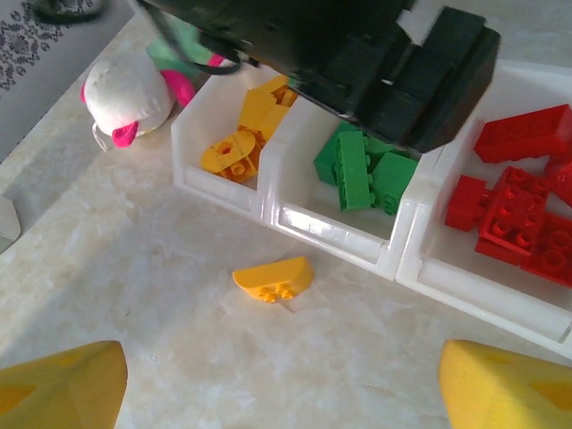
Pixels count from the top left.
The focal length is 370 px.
Prompt: depth check: the spot at pixel (58, 287) vs the bins at (327, 233), which is farther
Response: Looks like the spot at pixel (58, 287).

Prompt: What is the distance between the camera and the spot at pixel (27, 319)?
Response: It's roughly 0.395 m from the lens.

Prompt: I need to know which is nearer the camera, the spot at pixel (538, 286) or the spot at pixel (213, 364).
Response: The spot at pixel (538, 286) is closest.

